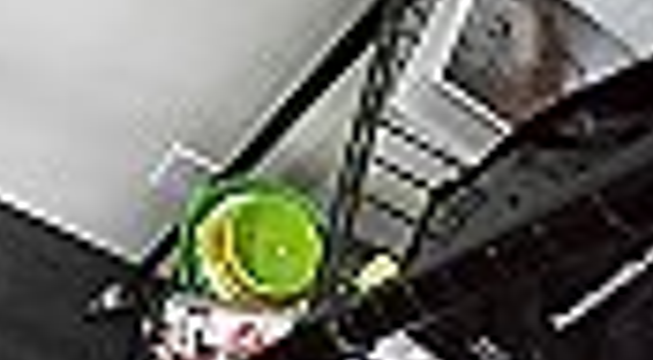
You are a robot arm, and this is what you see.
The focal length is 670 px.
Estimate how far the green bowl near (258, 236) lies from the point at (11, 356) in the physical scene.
69.4 cm

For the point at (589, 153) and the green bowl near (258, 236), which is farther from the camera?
The green bowl near (258, 236)

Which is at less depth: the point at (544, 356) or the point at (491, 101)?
The point at (544, 356)

